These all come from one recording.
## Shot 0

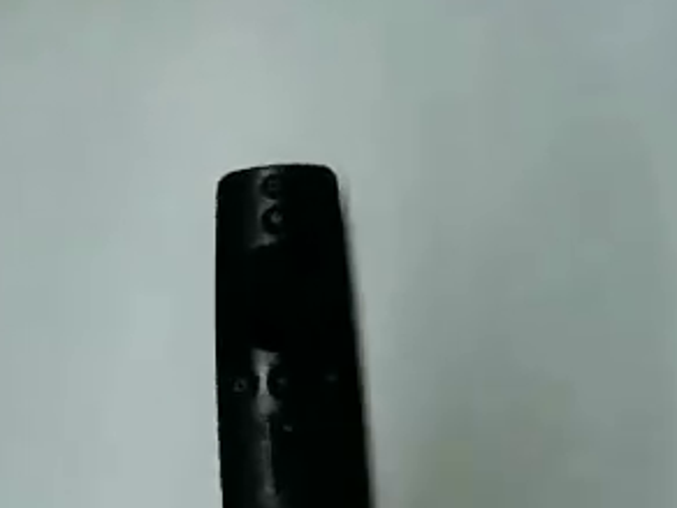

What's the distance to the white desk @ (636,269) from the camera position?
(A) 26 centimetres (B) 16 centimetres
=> B
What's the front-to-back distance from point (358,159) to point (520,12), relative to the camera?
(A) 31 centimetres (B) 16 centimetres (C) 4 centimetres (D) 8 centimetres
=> C
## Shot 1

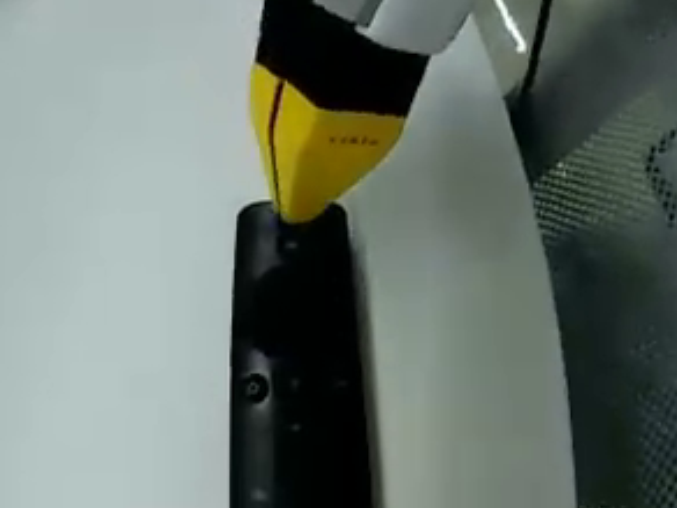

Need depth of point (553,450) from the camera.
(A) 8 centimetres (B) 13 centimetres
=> B
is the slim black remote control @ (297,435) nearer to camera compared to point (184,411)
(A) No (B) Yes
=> B
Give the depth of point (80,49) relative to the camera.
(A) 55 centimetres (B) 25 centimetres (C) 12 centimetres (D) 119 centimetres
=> B
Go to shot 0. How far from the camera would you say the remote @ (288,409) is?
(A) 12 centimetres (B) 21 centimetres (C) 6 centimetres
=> A
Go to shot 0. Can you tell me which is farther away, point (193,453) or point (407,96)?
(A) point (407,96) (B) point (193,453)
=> A
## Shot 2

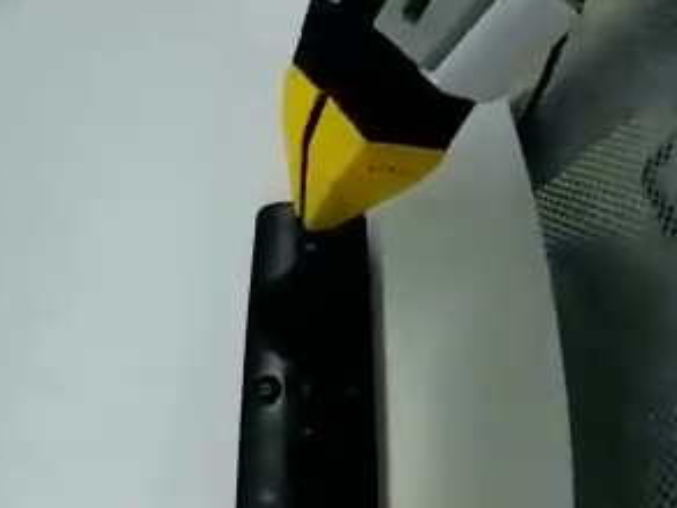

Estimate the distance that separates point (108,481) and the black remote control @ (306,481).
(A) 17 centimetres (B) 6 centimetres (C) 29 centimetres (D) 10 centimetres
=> B
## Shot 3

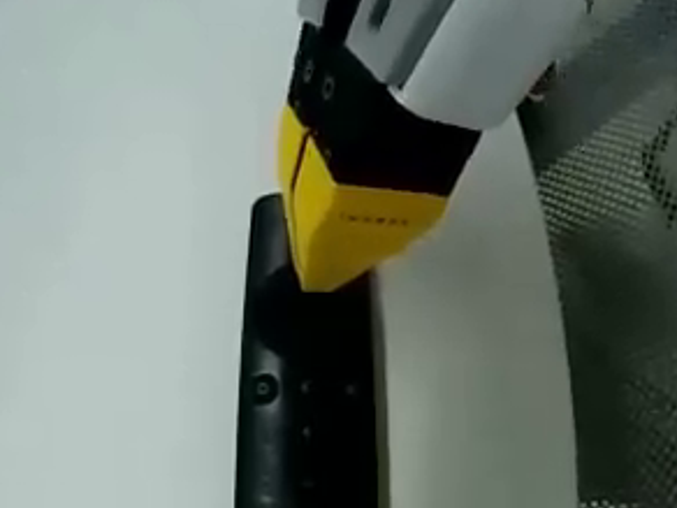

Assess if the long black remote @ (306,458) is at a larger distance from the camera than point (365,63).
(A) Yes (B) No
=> A
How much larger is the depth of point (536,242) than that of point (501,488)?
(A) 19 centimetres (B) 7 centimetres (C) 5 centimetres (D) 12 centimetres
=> C
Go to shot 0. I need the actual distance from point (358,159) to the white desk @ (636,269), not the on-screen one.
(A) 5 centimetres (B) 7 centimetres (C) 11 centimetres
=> C
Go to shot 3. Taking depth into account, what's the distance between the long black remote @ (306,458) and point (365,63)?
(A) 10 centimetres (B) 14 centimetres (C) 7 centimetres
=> A
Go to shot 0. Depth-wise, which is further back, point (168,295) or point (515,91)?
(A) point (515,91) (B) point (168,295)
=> A
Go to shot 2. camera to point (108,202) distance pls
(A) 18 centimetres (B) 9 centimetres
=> A
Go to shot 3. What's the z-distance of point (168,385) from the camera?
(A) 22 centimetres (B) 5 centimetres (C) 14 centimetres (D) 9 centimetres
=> C
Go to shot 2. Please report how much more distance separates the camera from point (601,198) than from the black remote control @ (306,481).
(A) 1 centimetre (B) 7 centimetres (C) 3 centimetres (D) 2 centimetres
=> B
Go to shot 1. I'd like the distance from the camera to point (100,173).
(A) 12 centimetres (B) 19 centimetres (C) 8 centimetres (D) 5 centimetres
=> B
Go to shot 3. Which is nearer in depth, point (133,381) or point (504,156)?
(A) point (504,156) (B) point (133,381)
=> B
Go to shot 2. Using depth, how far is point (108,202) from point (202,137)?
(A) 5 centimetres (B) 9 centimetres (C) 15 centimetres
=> A
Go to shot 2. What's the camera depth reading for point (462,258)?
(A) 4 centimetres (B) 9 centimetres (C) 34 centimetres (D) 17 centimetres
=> D
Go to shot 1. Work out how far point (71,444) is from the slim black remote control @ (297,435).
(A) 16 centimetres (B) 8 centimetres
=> B
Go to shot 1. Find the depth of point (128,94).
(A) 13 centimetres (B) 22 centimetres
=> B
